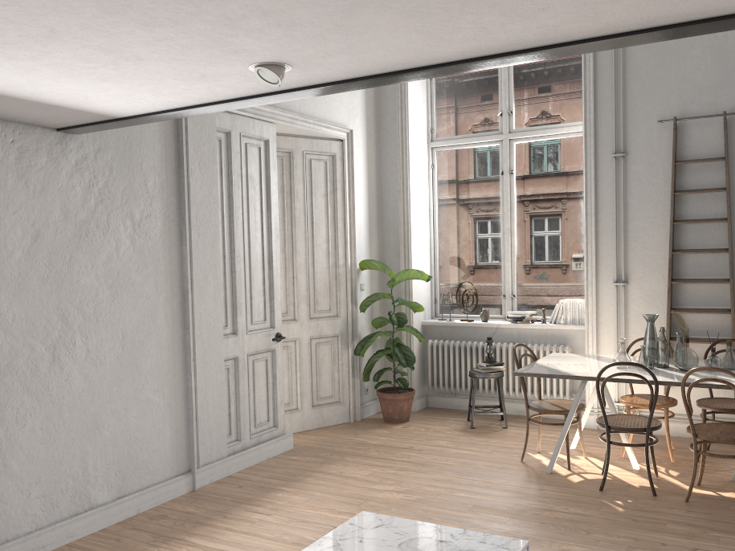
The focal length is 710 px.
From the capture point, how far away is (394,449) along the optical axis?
609cm

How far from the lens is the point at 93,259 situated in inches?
174

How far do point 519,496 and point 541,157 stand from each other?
3.76 metres

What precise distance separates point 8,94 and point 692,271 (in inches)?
212

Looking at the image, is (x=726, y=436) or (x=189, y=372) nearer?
(x=726, y=436)

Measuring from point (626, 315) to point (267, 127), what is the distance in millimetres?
3606

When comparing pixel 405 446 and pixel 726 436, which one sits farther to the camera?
pixel 405 446

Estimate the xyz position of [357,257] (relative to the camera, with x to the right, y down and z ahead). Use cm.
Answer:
(-11, -18, 725)

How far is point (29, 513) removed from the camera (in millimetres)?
4022

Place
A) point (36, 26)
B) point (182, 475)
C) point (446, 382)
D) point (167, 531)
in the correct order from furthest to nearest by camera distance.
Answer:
point (446, 382), point (182, 475), point (167, 531), point (36, 26)

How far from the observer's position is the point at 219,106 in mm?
3641

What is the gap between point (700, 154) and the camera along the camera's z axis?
20.1 feet

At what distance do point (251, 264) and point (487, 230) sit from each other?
2.89 metres

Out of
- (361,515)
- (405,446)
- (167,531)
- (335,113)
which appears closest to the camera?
(361,515)

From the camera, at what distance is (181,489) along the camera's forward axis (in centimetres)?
503

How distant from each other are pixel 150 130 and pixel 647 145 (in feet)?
13.9

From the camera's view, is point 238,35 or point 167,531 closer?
point 238,35

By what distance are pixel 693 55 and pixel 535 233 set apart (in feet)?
7.15

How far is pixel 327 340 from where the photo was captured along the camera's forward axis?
698 centimetres

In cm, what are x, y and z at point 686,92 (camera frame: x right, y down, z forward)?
(274, -157, 617)

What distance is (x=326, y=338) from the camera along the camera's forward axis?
6.97 meters

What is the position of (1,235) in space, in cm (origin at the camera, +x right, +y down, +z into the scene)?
(-201, -22, 390)

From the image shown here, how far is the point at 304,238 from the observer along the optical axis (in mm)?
6789
